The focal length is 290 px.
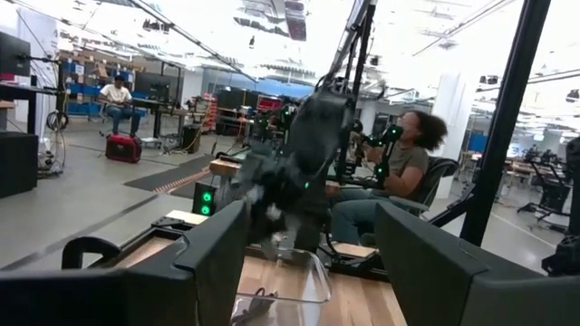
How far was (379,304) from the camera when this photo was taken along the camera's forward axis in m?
0.591

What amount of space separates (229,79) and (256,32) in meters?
1.005

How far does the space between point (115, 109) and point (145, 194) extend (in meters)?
2.789

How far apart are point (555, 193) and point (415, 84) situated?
9.639 ft

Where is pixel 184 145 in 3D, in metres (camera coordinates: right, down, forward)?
(-2.063, -0.382, 5.623)

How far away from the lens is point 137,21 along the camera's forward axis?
543.0 cm

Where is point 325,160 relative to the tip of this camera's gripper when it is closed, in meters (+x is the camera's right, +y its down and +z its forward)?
(0.037, -0.025, 0.296)

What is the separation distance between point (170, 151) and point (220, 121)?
1097 mm

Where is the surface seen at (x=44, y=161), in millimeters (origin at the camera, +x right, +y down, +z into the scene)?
(-2948, -43, 3460)

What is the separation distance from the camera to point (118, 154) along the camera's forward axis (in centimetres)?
454.9

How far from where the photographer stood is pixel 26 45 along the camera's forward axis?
3.424m

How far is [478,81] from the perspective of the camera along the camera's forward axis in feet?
15.603

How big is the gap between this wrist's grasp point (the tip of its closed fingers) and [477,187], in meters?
0.656

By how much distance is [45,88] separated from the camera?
3.543m

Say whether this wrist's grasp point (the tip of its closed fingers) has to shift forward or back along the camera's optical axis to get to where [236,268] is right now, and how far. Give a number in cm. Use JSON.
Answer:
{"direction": "back", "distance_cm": 2.1}

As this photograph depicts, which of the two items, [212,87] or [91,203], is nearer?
[91,203]

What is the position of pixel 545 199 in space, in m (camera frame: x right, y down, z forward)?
(4.320, 0.588, 4.948)

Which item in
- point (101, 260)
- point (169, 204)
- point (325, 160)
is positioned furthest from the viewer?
point (169, 204)

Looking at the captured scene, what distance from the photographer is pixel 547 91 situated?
15.288 feet

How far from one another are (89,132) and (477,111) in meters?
7.163

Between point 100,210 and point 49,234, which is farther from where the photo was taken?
point 100,210

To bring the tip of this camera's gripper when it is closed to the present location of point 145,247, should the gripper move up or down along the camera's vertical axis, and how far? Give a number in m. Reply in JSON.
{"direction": "down", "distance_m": 0.165}

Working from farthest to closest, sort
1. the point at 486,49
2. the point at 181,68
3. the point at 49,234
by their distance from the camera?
1. the point at 181,68
2. the point at 486,49
3. the point at 49,234

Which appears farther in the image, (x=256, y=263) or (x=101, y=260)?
(x=256, y=263)

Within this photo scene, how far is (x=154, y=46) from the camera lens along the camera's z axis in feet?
18.317

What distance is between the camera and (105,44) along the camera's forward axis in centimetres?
541.9

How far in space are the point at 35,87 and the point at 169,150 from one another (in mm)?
2309
